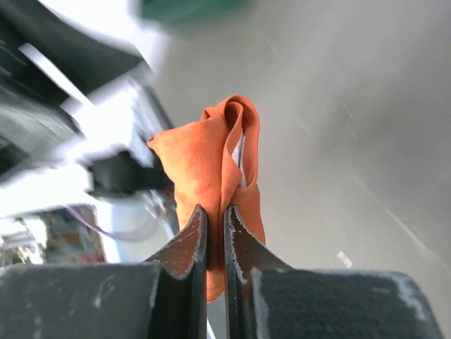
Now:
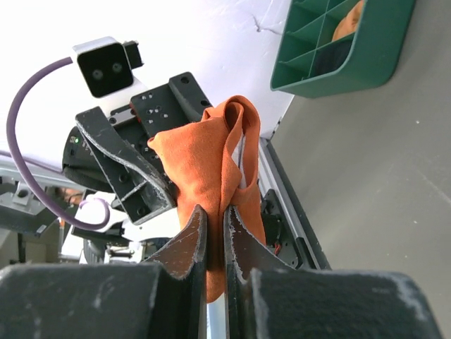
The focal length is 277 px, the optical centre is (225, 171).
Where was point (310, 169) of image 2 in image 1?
[191, 111]
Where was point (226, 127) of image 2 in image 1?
moved
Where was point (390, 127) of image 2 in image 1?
[254, 58]
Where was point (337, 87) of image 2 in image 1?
[203, 19]
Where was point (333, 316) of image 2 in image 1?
on the gripper
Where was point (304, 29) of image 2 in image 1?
out of view
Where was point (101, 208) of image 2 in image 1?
out of view
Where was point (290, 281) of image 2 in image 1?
on the gripper
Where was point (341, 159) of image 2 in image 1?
[216, 96]
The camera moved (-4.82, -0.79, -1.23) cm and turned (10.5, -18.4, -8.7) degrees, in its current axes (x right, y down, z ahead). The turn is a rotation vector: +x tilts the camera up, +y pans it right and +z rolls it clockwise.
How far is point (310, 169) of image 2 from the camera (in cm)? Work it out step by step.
Match in image 1: (191, 111)
Lens distortion: small
Corrected for the turn = (191, 111) rotated by (-10.5, 18.4, 8.7) degrees = (286, 165)
Shift in x = 286 - 310 = -24 px
Pixels from centre = 286 - 225 = 61 px
Depth = (focal length * move right - pixels from centre * move ahead) / shift = (277 * (-4.82) - 61 * (-1.23)) / (-24) = (-1335.14 - (-75.03)) / (-24) = -1260.11 / (-24) = 52.5 cm
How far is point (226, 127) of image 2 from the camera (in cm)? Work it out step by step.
Match in image 1: it moved, so can't triangulate
Estimated depth ≈ 13.5 cm
